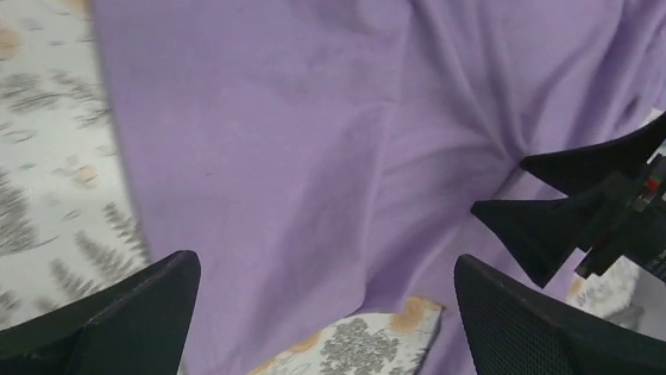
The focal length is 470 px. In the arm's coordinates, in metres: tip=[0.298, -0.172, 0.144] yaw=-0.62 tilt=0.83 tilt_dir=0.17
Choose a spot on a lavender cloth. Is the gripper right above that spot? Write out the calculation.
Lavender cloth: at (332, 81)
Going straight down, the gripper lands at: (174, 175)
Offset right in the picture ≈ 0.102 m
Offset up in the picture ≈ 0.045 m
Picture right, in the arm's axes = (cos(yaw), sin(yaw)) = (cos(-0.62), sin(-0.62)) = (0.814, -0.581)
Picture up, in the arm's axes = (-sin(yaw), cos(yaw)) = (0.581, 0.814)
Move = offset right · picture right + offset up · picture up = 0.102 · (0.814, -0.581) + 0.045 · (0.581, 0.814) = (0.109, -0.023) m
Target = tip + move = (0.298, -0.172) + (0.109, -0.023) = (0.407, -0.195) m
Distance to move = √(0.109² + (-0.023)²) = 0.111 m
Lined up (within 0.02 m)? 0.111 ≥ 0.02, so no
